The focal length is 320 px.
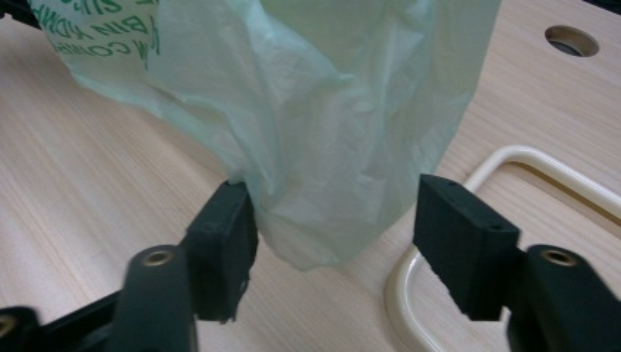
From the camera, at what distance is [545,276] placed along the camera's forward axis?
0.060 m

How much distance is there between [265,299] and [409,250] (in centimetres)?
8.8

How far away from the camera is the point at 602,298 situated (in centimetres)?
5.5

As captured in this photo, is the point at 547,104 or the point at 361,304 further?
the point at 547,104

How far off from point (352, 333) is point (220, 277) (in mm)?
123

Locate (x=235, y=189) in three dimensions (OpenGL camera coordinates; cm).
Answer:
(-2.1, -0.4, -8.9)

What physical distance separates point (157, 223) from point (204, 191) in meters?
0.034

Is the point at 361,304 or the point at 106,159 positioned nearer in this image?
the point at 361,304

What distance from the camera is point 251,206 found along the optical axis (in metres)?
0.088

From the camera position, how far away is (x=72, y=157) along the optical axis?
0.714 ft

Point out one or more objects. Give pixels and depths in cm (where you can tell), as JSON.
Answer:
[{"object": "bag", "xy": [322, 110], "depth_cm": 9.0}, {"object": "cream rounded-square ring", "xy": [513, 157]}]

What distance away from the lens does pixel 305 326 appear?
169 mm

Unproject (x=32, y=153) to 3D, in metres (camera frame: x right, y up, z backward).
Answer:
(-0.192, 0.015, -0.218)

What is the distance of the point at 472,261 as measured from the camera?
73mm

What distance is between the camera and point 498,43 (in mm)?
306

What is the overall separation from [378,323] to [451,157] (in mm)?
129

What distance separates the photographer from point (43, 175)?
0.688ft

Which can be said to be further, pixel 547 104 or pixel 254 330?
pixel 547 104
